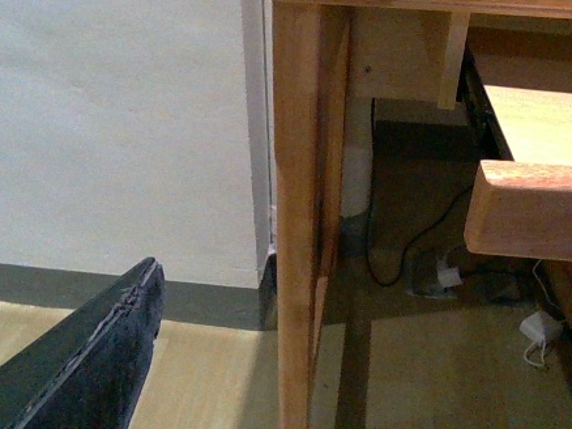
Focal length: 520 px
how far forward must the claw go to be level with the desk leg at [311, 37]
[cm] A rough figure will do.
32 cm
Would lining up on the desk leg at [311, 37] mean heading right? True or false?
False
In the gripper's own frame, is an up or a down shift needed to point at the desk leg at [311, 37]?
Down
